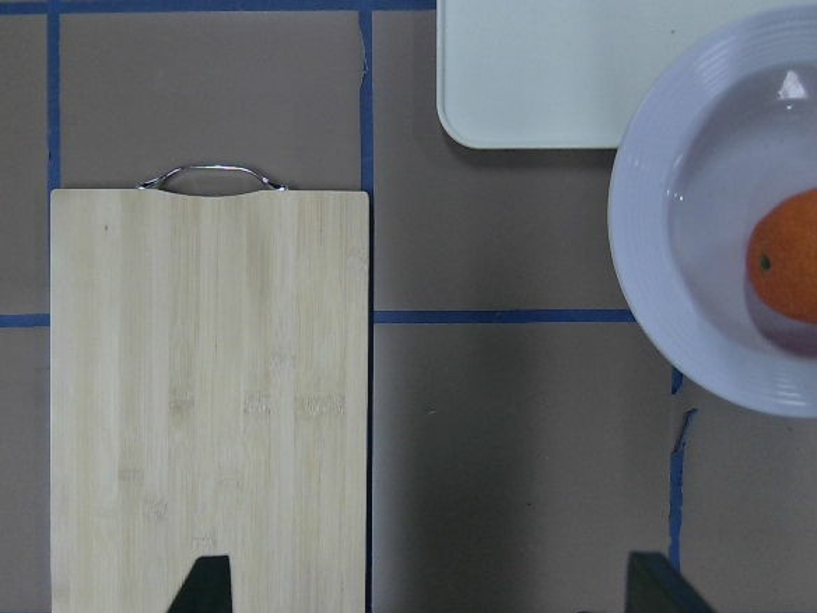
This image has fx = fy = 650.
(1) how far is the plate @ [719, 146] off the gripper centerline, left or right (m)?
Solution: Estimate: 0.188 m right.
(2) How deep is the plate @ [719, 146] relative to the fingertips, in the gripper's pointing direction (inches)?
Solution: Roughly 9.3 in.
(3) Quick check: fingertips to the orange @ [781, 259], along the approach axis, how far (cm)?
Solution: Around 21.2 cm to go.
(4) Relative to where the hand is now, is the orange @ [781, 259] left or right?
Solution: Confirmed: right.
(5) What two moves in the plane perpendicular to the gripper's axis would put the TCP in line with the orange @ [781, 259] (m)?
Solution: Move 0.213 m right and 0.078 m up.
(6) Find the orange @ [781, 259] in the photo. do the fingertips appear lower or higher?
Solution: The fingertips are lower in the photo.
